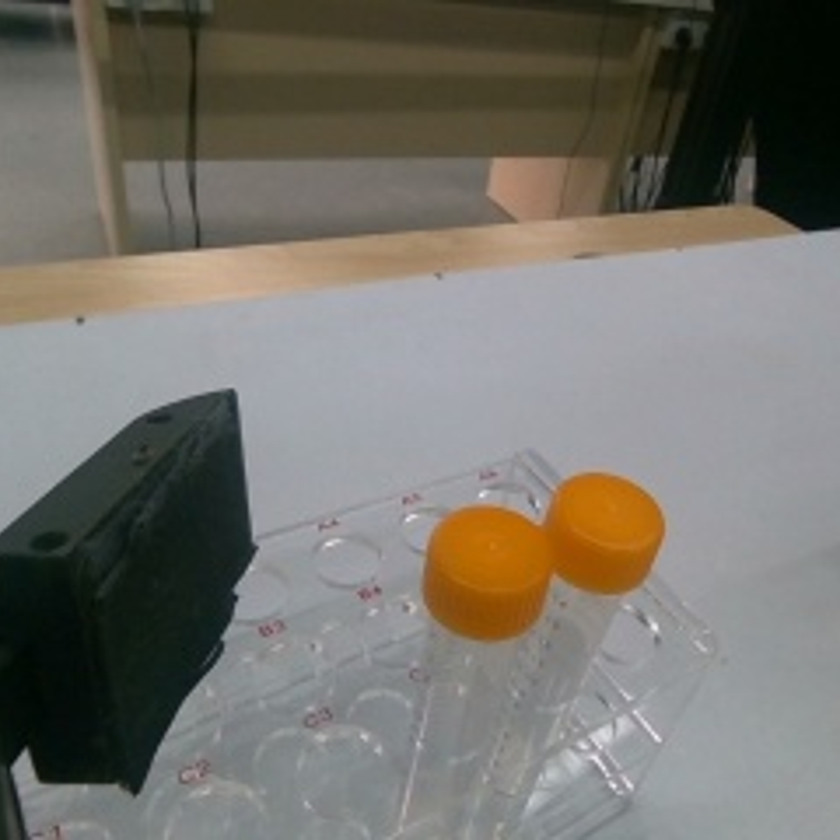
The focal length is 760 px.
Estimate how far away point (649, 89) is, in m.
1.77
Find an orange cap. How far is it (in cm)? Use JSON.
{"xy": [488, 561], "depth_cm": 12.2}
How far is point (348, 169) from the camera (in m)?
2.44
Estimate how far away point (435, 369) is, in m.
0.38
